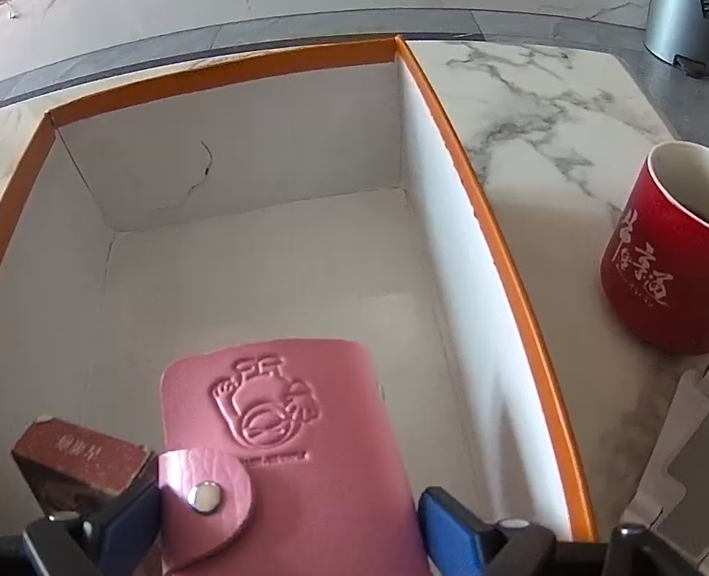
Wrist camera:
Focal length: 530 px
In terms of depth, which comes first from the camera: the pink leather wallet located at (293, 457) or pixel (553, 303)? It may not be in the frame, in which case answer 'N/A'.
The pink leather wallet located at (293, 457) is closer.

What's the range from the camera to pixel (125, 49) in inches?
The camera is 61.4 inches from pixel (125, 49).

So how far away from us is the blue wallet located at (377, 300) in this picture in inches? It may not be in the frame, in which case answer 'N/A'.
N/A

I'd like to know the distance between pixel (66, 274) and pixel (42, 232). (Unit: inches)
About 1.2 inches, straight-line.

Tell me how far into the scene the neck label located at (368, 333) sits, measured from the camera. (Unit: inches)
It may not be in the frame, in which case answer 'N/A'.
N/A

